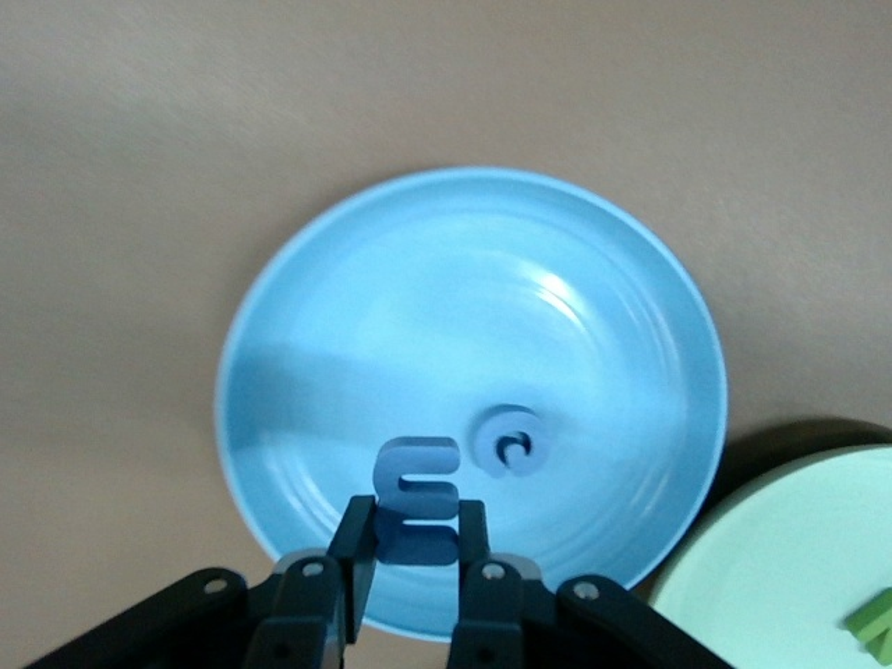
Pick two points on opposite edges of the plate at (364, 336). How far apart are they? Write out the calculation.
True size ≈ 18.6 cm
Opposite edges: (225, 346), (727, 401)
Size in the image = √((727 - 225)² + (401 - 346)²) = 505 px
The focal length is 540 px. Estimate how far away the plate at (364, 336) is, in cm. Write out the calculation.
Depth = focal length × true size / size in the image = 540 × 18.6 / 505 = 19.9 cm
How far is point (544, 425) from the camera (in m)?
0.220
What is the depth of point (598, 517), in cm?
22.8
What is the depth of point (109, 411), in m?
0.221
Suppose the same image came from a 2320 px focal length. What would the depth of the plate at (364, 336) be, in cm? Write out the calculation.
Depth = focal length × true size / size in the image = 2320 × 18.6 / 505 = 85.4 cm
